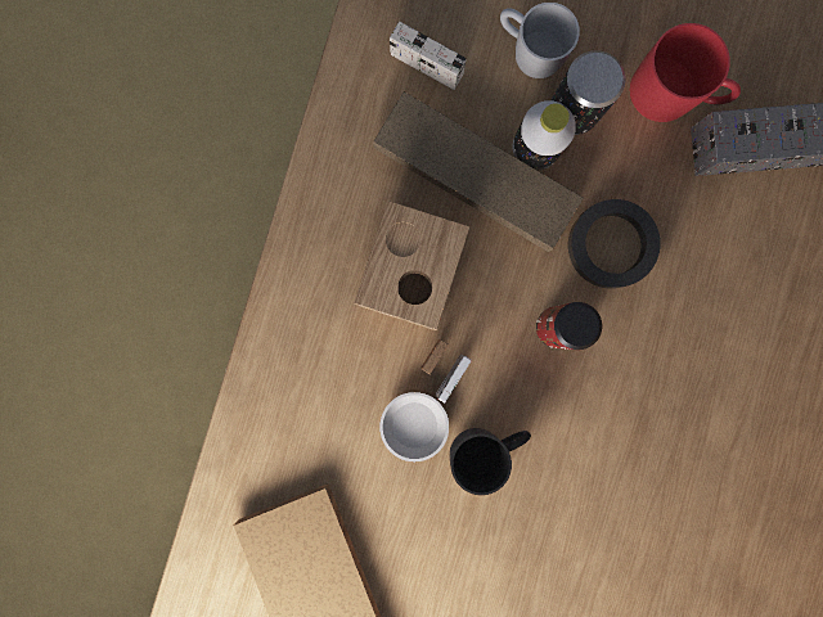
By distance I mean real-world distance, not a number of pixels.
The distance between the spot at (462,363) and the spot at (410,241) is 15.6 centimetres.
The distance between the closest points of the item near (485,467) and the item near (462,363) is 4.8 centimetres.
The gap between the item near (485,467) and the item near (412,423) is 0.9 centimetres.
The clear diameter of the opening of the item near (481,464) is 6.6 centimetres.
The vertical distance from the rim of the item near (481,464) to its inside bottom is 7.0 centimetres.
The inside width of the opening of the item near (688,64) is 8.4 centimetres.
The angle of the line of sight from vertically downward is 2°.
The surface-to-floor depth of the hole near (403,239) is 0.3 centimetres.
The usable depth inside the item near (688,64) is 9.7 centimetres.
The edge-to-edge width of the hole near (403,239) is 4.2 centimetres.
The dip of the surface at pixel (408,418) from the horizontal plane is 0°.
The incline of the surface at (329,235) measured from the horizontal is 0°.
